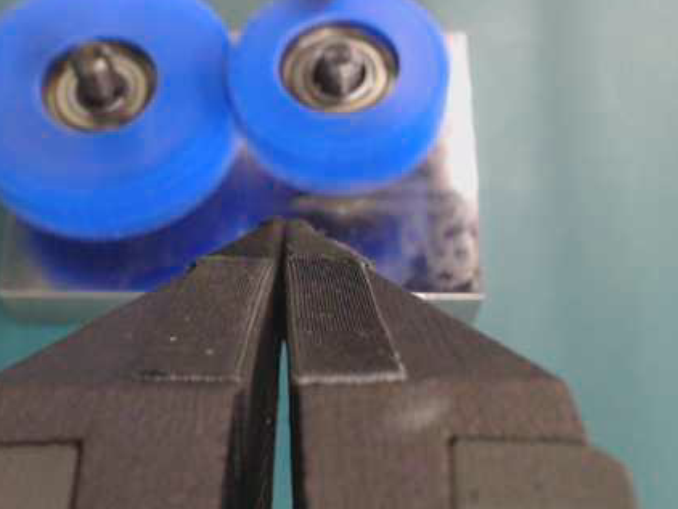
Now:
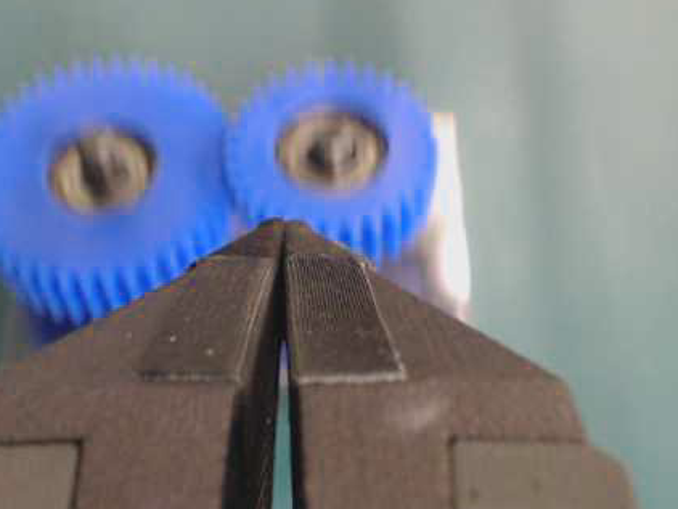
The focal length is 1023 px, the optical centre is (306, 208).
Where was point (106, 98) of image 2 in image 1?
[103, 10]
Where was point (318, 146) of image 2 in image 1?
[325, 66]
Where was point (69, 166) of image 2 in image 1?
[65, 85]
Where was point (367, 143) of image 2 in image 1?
[376, 62]
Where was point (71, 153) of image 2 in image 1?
[66, 72]
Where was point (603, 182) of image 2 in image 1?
[617, 100]
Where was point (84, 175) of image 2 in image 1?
[80, 95]
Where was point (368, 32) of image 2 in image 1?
out of view
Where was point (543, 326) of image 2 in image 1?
[551, 250]
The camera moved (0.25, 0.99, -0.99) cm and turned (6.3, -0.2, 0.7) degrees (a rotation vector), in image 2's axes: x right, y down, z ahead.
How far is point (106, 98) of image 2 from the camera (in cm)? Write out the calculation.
Match in image 1: (103, 10)
Lens distortion: small
With the camera's turn undone = (103, 10) rotated by (-6.3, 0.2, -0.7) degrees = (108, 127)
Parallax in y = 127 - 98 = 29 px
Pixels from centre = 127 - 208 = -81 px
Depth = (focal length * move down - pixels from centre * move ahead) / parallax = (1023 * 0.99 - (-81) * (-0.99)) / 29 = (1012.77 - 80.19) / 29 = 932.58 / 29 = 32.2 cm
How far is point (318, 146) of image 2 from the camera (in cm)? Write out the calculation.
Match in image 1: (325, 66)
Lens distortion: small
With the camera's turn undone = (325, 66) rotated by (-6.3, 0.2, -0.7) degrees = (327, 179)
Parallax in y = 179 - 146 = 33 px
Pixels from centre = 179 - 208 = -29 px
Depth = (focal length * move down - pixels from centre * move ahead) / parallax = (1023 * 0.99 - (-29) * (-0.99)) / 33 = (1012.77 - 28.71) / 33 = 984.06 / 33 = 29.8 cm
